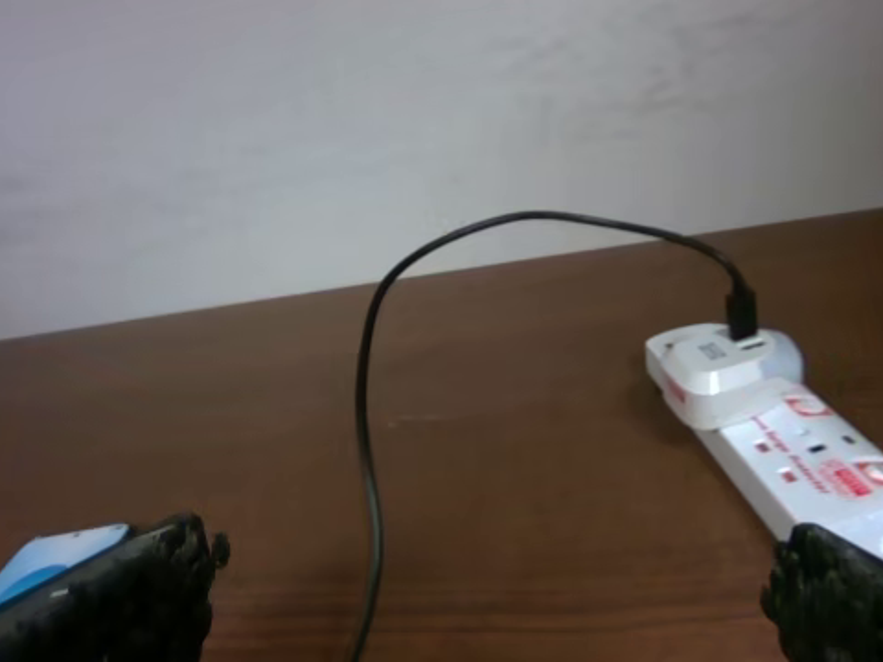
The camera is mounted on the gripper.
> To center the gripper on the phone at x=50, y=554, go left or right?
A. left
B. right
A
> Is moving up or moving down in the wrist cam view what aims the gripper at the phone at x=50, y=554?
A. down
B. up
A
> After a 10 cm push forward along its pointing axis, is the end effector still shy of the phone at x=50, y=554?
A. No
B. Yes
B
